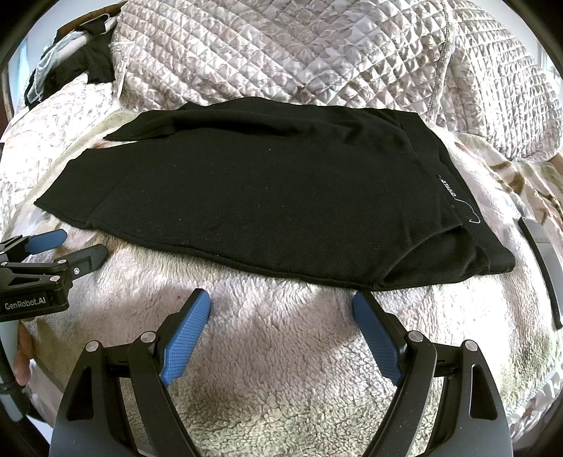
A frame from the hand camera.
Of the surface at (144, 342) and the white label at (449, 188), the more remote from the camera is the white label at (449, 188).
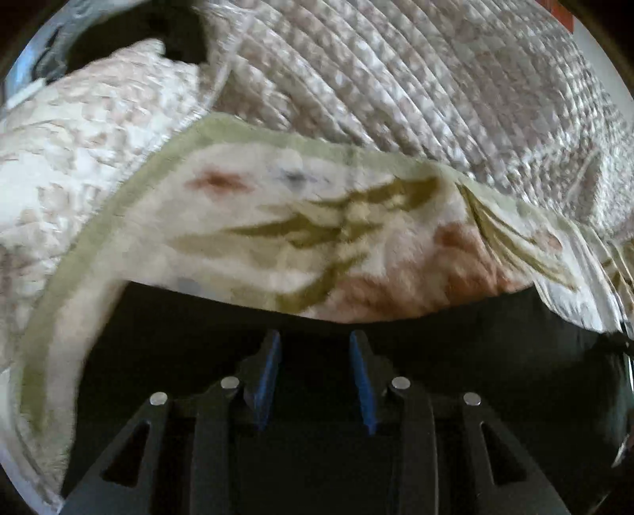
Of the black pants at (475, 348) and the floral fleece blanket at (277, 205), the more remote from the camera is the floral fleece blanket.
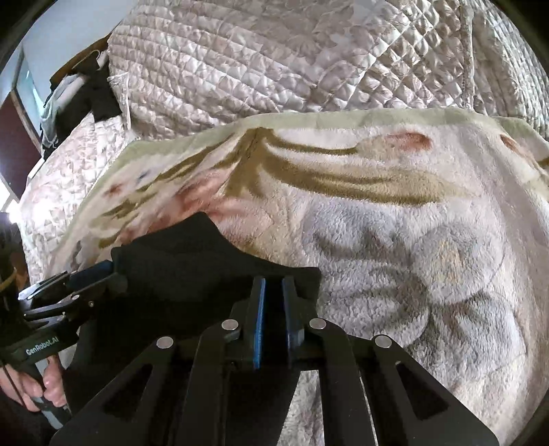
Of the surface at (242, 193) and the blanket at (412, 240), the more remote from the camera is the surface at (242, 193).
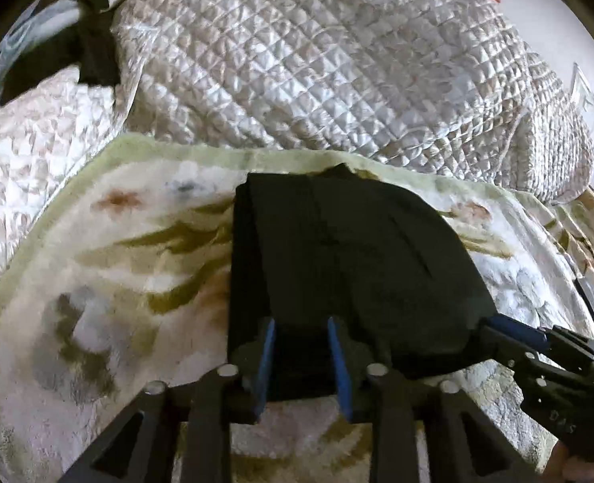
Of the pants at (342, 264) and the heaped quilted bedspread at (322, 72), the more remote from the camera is the heaped quilted bedspread.
